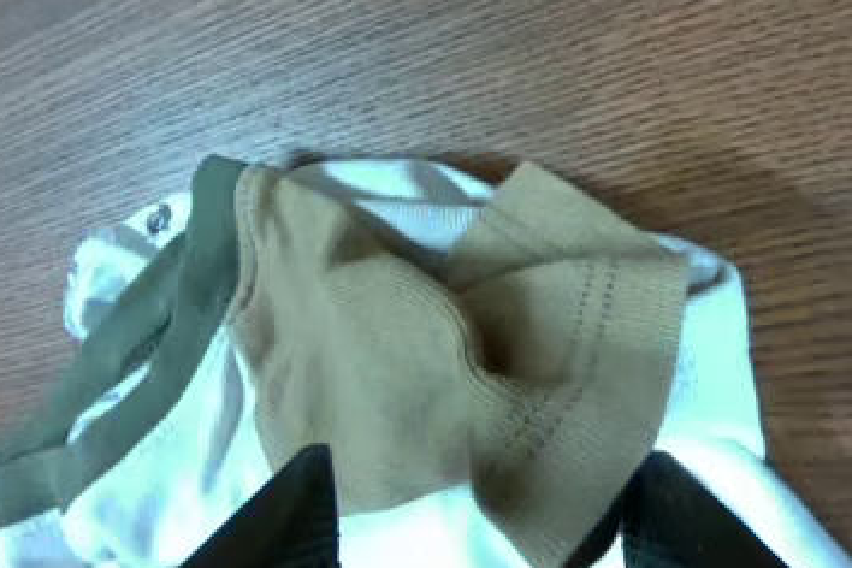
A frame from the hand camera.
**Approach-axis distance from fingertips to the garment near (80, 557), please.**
That'd be 8.1 cm.

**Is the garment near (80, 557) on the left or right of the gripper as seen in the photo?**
From what I can see, left.

